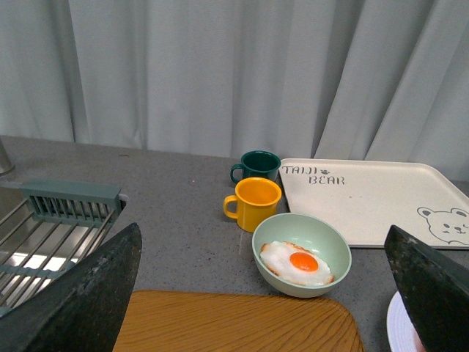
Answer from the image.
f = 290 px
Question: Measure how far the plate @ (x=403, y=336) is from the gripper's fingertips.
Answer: Close to 0.328 m.

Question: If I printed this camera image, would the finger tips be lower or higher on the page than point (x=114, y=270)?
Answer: In the camera image, the finger tips appear higher than point (x=114, y=270).

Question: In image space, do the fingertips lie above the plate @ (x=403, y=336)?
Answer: Yes.

